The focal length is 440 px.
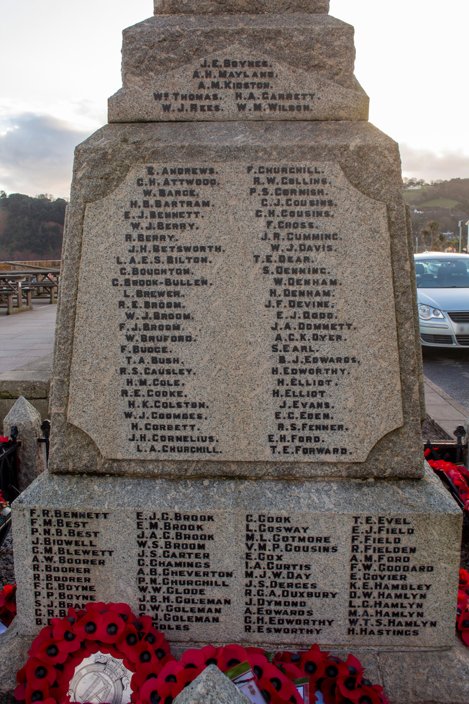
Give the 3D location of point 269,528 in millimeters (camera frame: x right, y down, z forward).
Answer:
(180, 896, 2250)

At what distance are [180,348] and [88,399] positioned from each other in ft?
1.87

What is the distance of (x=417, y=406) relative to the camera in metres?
2.33

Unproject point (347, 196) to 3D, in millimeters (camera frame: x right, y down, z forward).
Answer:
(586, -808, 2297)

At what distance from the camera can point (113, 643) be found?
6.79 ft

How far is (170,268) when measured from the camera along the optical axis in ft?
7.68

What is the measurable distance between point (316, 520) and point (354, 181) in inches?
69.1

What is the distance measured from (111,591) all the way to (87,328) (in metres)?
1.40

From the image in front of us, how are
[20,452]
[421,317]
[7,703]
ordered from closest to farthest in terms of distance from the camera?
[7,703] → [20,452] → [421,317]

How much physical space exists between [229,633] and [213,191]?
233 centimetres

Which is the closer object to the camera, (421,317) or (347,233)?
(347,233)

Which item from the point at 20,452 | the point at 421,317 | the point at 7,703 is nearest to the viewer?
the point at 7,703

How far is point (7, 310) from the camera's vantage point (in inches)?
591

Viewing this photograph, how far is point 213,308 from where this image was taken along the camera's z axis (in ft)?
7.66

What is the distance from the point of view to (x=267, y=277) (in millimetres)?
2324

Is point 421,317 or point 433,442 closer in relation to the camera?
point 433,442

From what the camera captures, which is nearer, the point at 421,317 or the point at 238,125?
the point at 238,125

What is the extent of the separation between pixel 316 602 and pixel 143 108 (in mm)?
2786

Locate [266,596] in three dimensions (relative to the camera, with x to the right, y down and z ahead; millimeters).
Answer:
(167, 1276, 2312)

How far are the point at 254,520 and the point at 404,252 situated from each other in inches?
62.5

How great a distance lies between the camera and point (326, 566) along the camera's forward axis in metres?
2.28

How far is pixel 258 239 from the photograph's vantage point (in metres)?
2.32

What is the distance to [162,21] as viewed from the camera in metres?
2.48
